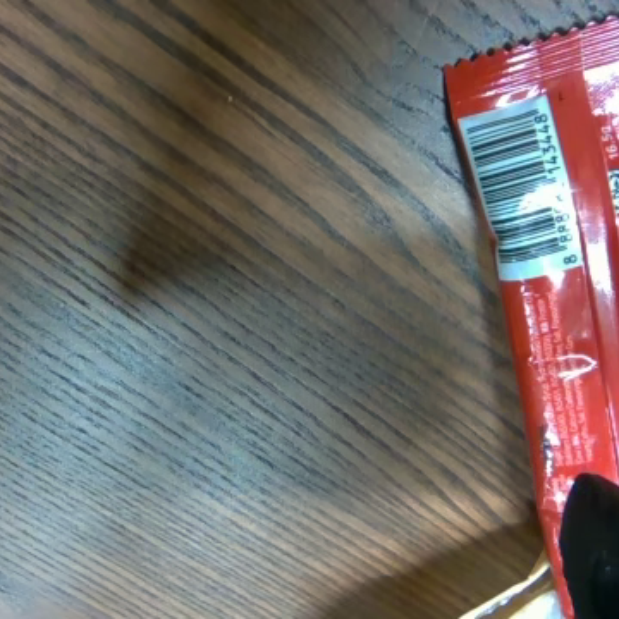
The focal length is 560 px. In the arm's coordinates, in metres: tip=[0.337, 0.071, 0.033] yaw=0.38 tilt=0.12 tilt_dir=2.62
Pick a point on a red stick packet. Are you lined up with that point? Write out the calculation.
Red stick packet: pixel (551, 102)
Spot straight below the gripper: (266, 390)
Error right in the picture: about 0.051 m
Error up in the picture: about 0.067 m
Picture right, in the arm's axes = (cos(yaw), sin(yaw)) = (cos(0.38), sin(0.38)) = (0.929, 0.371)
Picture up, in the arm's axes = (-sin(yaw), cos(yaw)) = (-0.371, 0.929)
Move = error right * picture right + error up * picture up = 0.051 * (0.929, 0.371) + 0.067 * (-0.371, 0.929) = (0.023, 0.081) m
Goal = tip + move = (0.337, 0.071) + (0.023, 0.081) = (0.360, 0.152) m
Distance to move = sqrt(0.023^2 + 0.081^2) = 0.084 m
Lined up (within 0.02 m)? 0.084 >= 0.02, so no
